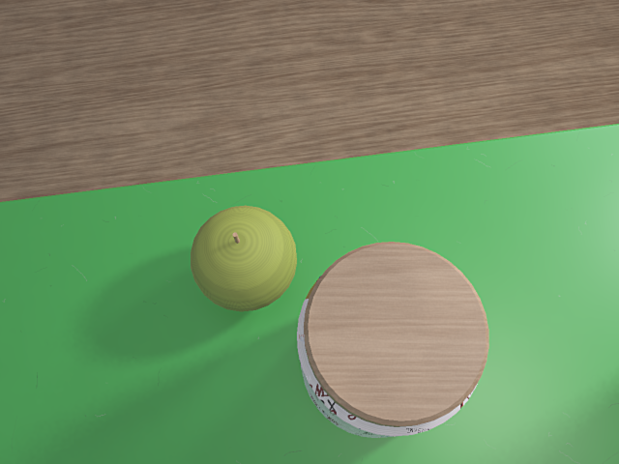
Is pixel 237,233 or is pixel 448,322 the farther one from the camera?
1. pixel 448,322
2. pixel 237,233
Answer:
2. pixel 237,233
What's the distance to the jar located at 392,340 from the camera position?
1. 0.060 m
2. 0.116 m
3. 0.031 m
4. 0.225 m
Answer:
4. 0.225 m
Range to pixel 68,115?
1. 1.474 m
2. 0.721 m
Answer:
1. 1.474 m
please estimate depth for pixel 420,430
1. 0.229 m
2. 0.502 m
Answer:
1. 0.229 m
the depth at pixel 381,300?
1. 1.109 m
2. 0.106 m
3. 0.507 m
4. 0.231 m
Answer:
4. 0.231 m
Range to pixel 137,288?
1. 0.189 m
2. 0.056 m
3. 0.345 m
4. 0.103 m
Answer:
3. 0.345 m
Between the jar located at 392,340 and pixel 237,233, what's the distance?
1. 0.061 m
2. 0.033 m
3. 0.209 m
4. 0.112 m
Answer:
4. 0.112 m
